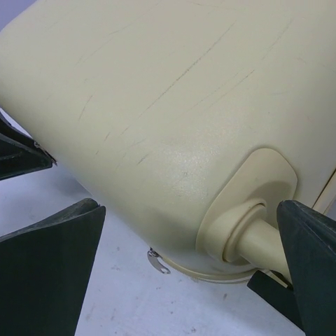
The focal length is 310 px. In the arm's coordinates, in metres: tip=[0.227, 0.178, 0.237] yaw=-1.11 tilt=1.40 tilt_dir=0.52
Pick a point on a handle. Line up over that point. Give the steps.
Handle: at (258, 241)
Going straight down, the gripper lands at: (202, 219)
Error right in the image: about 0.027 m
Error up in the image: about -0.012 m
Image right, in the arm's axes = (cos(yaw), sin(yaw)) = (cos(-1.11), sin(-1.11)) = (0.445, -0.896)
Image up, in the arm's axes = (-sin(yaw), cos(yaw)) = (0.896, 0.445)
Move = error right * image right + error up * image up = 0.027 * (0.445, -0.896) + (-0.012) * (0.896, 0.445) = (0.001, -0.030) m
New position = tip + move = (0.227, 0.178) + (0.001, -0.030) = (0.228, 0.148) m
Length of the move = sqrt(0.001^2 + (-0.030)^2) = 0.030 m
Lined up before the move (within 0.02 m)? 0.030 >= 0.02, so no
